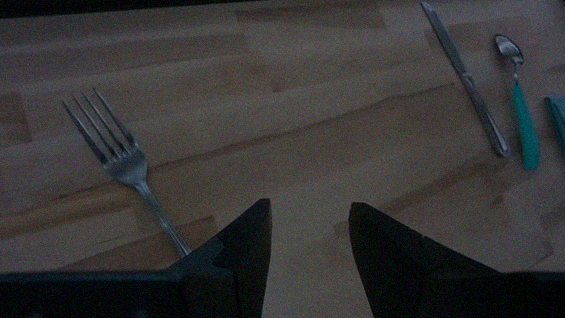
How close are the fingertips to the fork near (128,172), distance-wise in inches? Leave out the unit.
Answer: 6.6
